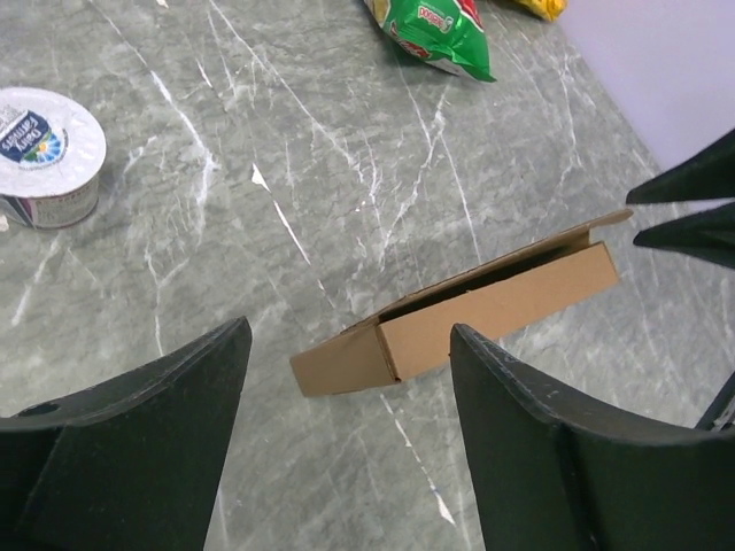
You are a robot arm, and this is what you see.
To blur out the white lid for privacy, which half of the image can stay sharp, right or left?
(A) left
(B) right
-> (B) right
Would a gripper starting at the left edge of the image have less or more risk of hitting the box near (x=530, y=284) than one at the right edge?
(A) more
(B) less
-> (B) less
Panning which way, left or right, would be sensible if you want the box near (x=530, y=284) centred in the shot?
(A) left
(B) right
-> (B) right
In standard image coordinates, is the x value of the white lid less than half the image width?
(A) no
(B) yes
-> (B) yes
